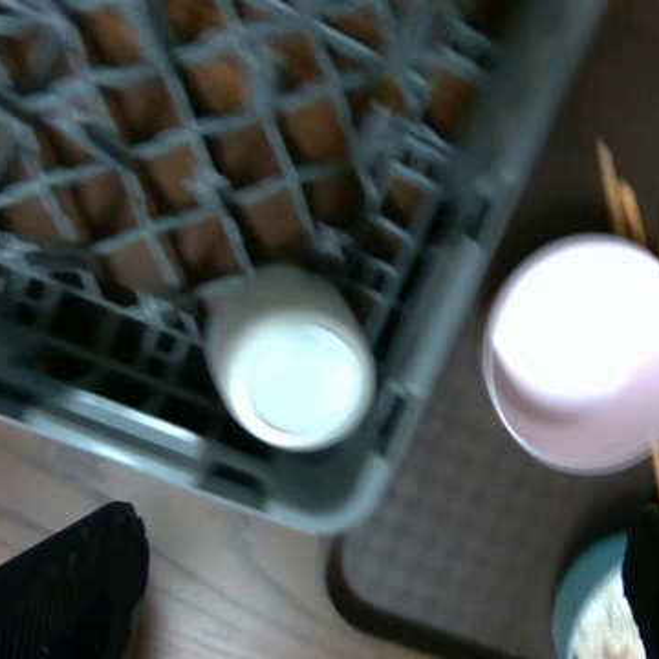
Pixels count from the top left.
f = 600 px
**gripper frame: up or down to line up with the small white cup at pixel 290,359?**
down

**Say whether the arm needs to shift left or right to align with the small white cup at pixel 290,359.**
left

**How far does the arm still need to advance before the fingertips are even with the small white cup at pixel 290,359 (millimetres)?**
127

